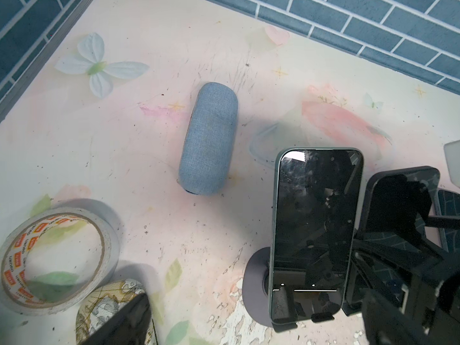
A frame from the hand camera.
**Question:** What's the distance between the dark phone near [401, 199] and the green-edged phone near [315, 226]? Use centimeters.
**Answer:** 8.8 centimeters

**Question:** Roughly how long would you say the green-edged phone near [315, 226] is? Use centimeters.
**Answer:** 14.3 centimeters

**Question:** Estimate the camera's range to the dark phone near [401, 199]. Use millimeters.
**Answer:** 193 millimeters

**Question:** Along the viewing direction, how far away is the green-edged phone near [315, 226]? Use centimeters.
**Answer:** 17.2 centimeters

